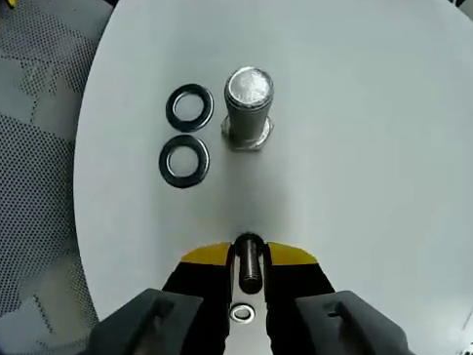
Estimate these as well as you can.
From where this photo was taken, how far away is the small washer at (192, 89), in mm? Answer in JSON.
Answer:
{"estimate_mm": 144}
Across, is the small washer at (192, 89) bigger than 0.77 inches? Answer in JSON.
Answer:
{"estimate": true}
